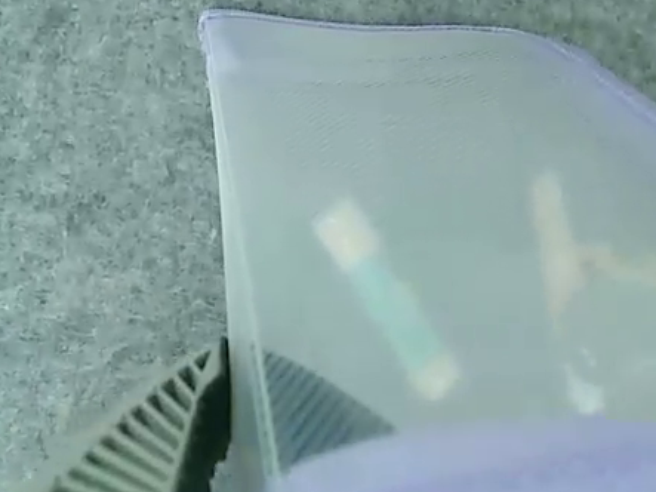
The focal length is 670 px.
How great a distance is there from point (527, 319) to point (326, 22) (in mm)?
115

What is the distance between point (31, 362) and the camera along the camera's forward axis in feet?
0.787

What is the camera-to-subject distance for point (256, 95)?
0.188 m

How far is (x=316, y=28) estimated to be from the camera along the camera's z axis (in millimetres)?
214

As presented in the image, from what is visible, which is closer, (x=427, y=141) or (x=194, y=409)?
(x=194, y=409)

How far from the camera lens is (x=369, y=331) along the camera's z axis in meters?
0.182

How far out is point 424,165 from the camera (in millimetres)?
194

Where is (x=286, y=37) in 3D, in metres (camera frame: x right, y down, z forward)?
(-0.013, -0.064, 0.206)

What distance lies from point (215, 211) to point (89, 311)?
0.060 meters

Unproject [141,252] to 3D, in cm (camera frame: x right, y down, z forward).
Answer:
(-6.9, 0.2, 24.4)

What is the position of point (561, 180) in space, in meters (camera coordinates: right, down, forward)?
(0.068, -0.019, 0.201)

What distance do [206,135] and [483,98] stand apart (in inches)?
3.72

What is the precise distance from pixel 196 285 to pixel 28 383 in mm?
71

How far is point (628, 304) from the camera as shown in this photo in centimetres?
19.4

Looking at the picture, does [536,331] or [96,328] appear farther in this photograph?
[96,328]

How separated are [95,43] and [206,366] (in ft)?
0.563

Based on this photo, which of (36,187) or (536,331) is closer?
(536,331)

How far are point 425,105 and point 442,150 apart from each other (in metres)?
0.014

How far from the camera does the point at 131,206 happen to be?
0.792 feet

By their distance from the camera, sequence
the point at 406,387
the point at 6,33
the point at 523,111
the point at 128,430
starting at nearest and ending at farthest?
the point at 128,430, the point at 406,387, the point at 523,111, the point at 6,33

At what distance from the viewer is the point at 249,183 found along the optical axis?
188 mm

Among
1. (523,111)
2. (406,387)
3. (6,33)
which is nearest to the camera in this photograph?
(406,387)

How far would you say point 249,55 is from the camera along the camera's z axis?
8.02 inches
